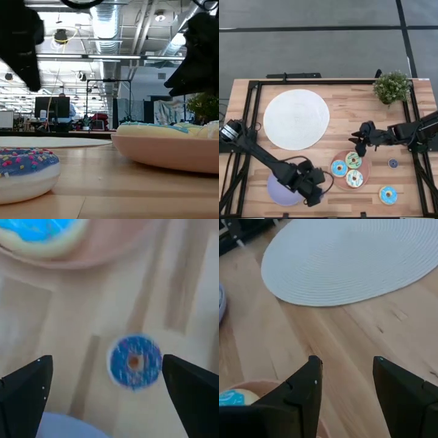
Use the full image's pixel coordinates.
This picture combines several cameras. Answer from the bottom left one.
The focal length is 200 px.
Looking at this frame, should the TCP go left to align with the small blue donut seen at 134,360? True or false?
False

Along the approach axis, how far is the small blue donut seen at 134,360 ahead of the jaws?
Around 5.5 centimetres to go.

